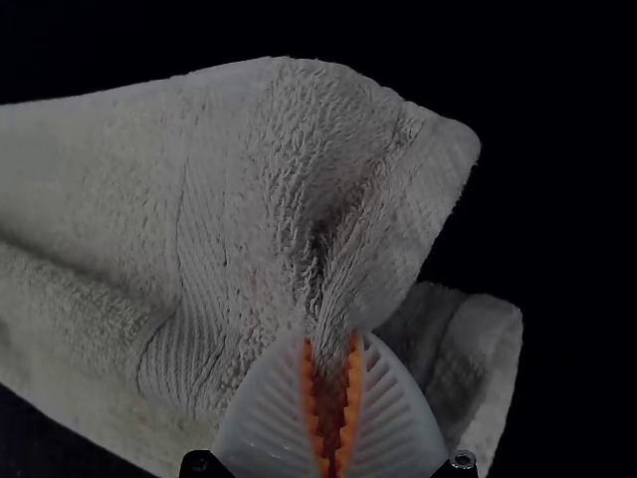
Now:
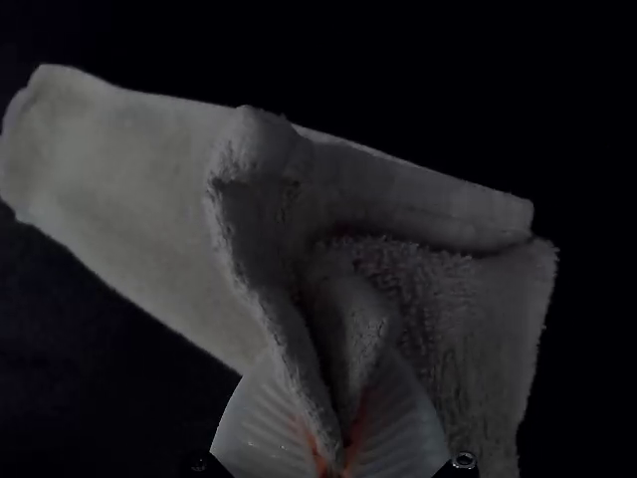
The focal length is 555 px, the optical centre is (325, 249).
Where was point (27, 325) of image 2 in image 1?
out of view
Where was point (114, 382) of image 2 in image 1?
out of view
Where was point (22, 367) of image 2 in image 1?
out of view
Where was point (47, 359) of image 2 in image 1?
out of view
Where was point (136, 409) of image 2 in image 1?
out of view
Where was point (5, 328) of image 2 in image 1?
out of view
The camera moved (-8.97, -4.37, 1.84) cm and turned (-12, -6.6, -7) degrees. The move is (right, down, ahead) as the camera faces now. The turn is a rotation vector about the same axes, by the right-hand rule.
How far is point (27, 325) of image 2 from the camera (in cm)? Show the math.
Same point in image 1: out of view, so can't triangulate
Estimated depth ≈ 31.3 cm
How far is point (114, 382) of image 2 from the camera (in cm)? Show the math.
Same point in image 1: out of view, so can't triangulate
Estimated depth ≈ 27.1 cm
